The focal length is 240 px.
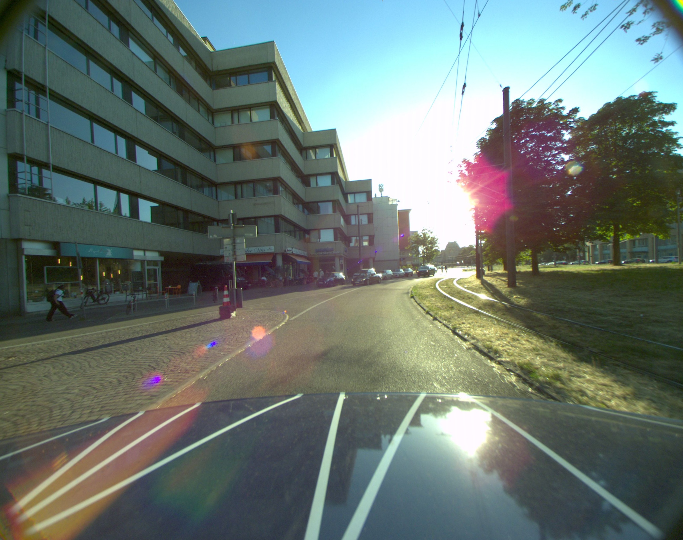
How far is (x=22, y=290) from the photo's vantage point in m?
11.3

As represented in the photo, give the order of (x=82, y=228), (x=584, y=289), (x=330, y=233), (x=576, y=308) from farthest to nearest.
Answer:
(x=330, y=233) → (x=82, y=228) → (x=584, y=289) → (x=576, y=308)

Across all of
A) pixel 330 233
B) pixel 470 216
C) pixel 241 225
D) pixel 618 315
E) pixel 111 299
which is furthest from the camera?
pixel 470 216

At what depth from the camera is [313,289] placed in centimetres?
2328

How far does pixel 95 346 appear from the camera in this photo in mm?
6165

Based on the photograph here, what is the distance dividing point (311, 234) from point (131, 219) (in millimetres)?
20788

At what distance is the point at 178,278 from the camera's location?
26.4 metres

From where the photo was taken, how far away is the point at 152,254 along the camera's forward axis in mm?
17917

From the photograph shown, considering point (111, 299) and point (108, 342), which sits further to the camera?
point (111, 299)

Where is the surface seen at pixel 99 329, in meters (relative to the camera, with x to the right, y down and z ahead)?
(-9.10, 2.12, 8.97)

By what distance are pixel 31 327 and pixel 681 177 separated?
41779 mm

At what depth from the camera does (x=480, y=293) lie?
1396cm

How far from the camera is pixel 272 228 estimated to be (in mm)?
25565

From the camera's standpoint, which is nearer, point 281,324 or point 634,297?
point 281,324

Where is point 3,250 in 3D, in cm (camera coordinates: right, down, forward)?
(-1533, -100, 1084)

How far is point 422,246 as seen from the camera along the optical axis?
78.0 meters

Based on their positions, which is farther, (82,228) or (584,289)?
(82,228)

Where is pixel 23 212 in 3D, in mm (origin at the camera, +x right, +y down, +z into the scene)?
(-14804, -2755, 11103)

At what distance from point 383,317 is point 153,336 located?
7.07 m

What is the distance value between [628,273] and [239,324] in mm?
22283

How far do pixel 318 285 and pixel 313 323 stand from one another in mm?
16921

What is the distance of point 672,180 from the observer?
1967 cm

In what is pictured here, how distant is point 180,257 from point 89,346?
721 inches
